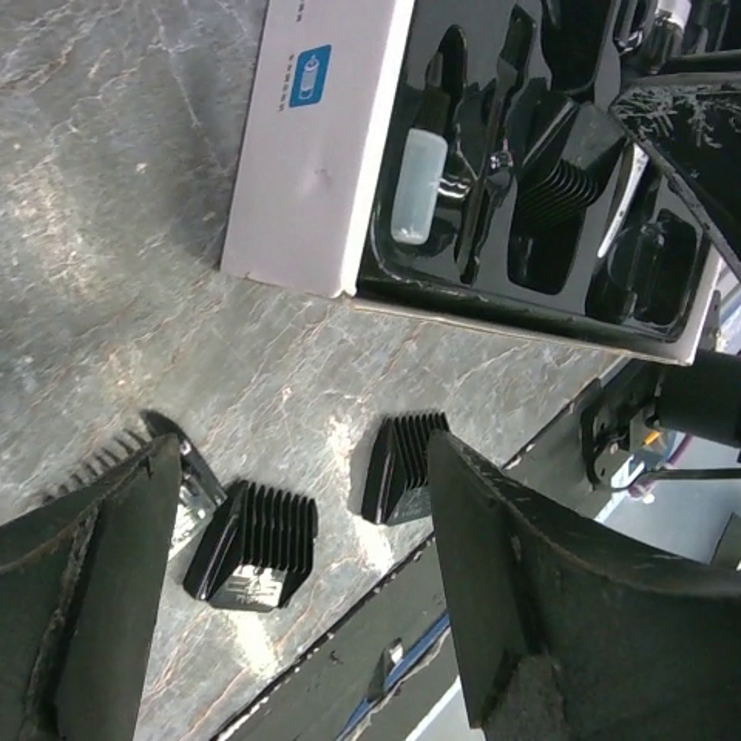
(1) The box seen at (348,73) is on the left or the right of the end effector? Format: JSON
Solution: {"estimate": "right"}
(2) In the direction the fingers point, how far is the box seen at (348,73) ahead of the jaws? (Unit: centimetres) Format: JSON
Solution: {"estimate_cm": 7.7}
